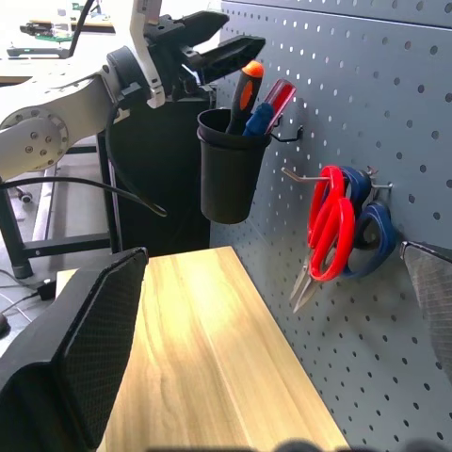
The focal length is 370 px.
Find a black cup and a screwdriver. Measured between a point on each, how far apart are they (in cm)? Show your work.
Black cup: at (231, 157), depth: about 38.9 cm
Screwdriver: at (251, 74), depth: about 35.7 cm
Offset across the image: about 7.7 cm
Depth offset = 38.9 - 35.7 = 3.2 cm
Distance = sqrt(offset across the image^2 + depth offset^2) = sqrt(7.7^2 + 3.2^2) = 8.3 cm
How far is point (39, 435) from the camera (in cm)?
6.3
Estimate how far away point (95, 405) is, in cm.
7.1
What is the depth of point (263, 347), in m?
0.482
